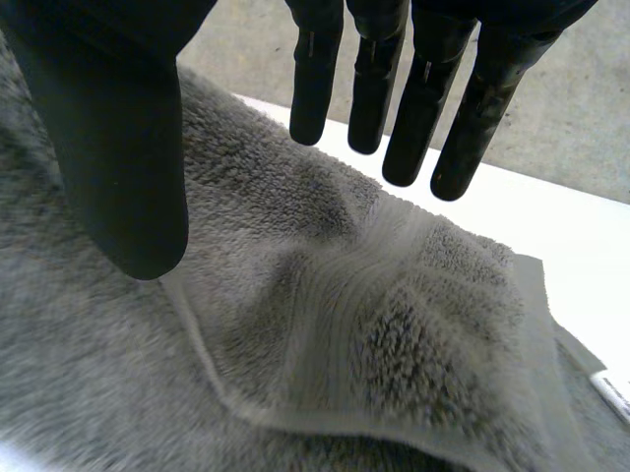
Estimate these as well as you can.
nearer to lens (the surface at [335, 96] / the surface at [625, 246]): the surface at [625, 246]
farthest of the surface at [604, 195] and the surface at [488, 199]: the surface at [604, 195]
the surface at [541, 153] to the surface at [196, 50] dist: 693 mm
viewer distance to the surface at [541, 153]: 569 mm
